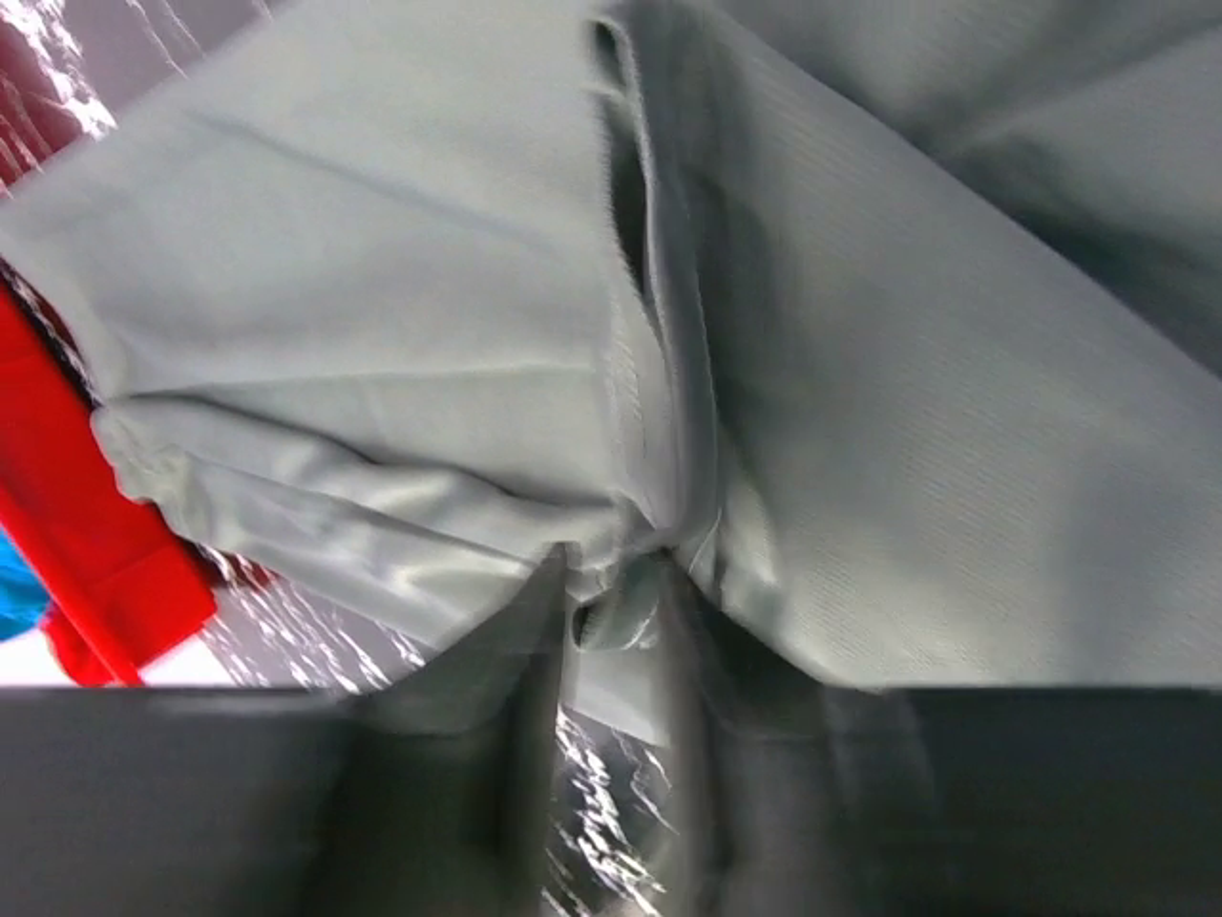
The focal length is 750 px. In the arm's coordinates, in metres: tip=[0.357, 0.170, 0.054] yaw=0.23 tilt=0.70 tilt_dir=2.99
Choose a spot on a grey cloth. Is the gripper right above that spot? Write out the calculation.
Grey cloth: at (405, 277)
Spot straight below the gripper: (673, 508)
Gap right in the picture: about -0.105 m
Gap up in the picture: about 0.022 m
Picture right, in the arm's axes = (cos(yaw), sin(yaw)) = (cos(0.23), sin(0.23)) = (0.974, 0.228)
Picture up, in the arm's axes = (-sin(yaw), cos(yaw)) = (-0.228, 0.974)
Move = gap right * picture right + gap up * picture up = -0.105 * (0.974, 0.228) + 0.022 * (-0.228, 0.974) = (-0.107, -0.003) m
Goal = tip + move = (0.357, 0.170) + (-0.107, -0.003) = (0.250, 0.167) m
Distance to move = sqrt((-0.107)^2 + (-0.003)^2) = 0.107 m
Lined up (within 0.02 m)? 0.107 >= 0.02, so no
